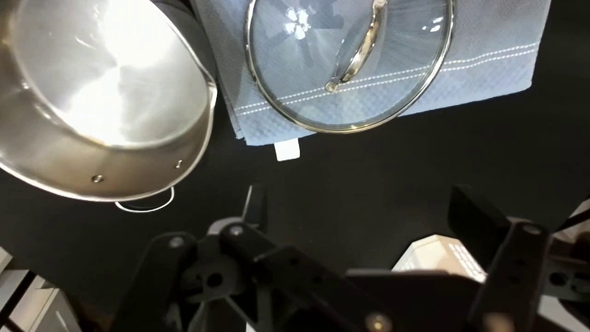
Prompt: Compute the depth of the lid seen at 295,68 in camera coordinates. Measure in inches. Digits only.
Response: 17.1

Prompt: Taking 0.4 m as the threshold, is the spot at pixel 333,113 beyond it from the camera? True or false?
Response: true

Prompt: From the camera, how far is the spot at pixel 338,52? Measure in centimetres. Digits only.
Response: 42.7

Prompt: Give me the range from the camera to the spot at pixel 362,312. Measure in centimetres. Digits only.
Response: 7.2

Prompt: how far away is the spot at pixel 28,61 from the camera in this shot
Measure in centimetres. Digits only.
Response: 40.7

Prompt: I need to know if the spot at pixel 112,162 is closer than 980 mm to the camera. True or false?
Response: true

